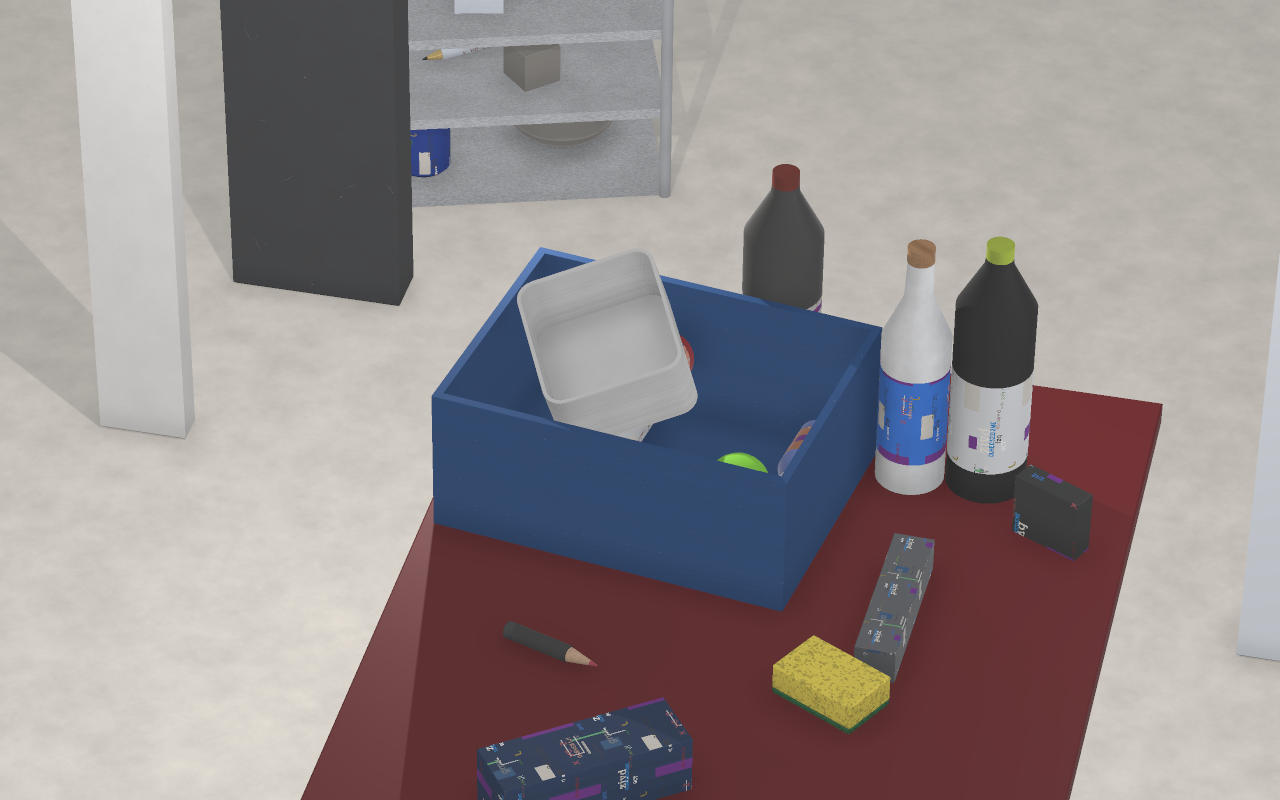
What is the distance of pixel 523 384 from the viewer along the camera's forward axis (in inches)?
210.62

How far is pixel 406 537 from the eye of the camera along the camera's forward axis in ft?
21.111

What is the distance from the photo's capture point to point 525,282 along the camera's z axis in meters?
5.276

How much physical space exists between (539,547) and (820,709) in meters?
0.402

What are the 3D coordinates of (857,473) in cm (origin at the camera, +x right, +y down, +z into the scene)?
(23.7, 8.0, 525.2)

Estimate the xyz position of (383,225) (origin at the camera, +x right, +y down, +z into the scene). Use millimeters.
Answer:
(-360, -245, 6781)

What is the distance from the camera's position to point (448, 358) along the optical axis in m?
6.762

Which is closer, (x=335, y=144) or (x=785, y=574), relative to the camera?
(x=785, y=574)

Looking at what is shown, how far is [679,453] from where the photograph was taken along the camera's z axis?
502.4 cm

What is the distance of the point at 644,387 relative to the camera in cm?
509.3

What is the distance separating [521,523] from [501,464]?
0.249 ft

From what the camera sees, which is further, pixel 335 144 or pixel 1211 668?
pixel 335 144

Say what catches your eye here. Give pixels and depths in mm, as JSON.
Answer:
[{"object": "box", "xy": [895, 603], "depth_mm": 5033}, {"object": "bottle", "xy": [914, 383], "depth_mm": 5161}]

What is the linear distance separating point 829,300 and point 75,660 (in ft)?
4.234

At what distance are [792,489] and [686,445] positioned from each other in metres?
0.323

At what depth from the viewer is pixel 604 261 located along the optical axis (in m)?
5.171

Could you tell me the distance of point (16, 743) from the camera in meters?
6.088

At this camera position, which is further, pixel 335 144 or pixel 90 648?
pixel 335 144
